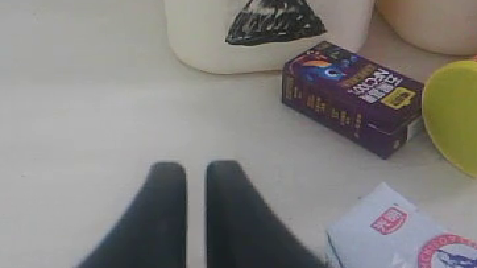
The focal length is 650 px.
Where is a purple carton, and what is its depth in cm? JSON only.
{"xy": [365, 100], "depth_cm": 39.8}
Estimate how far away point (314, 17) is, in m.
0.458
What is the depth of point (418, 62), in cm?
49.2
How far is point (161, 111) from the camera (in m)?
0.450
